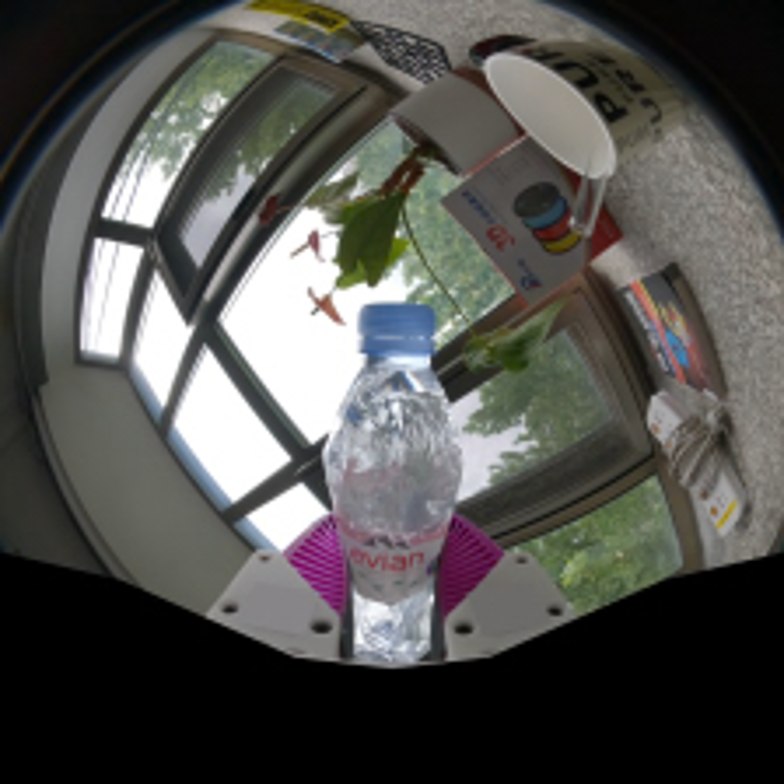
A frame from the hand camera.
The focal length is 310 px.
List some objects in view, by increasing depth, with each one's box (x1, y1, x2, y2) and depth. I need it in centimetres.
1. colorful small box: [441, 136, 623, 308]; 35.1 cm
2. green potted plant: [259, 144, 564, 371]; 39.6 cm

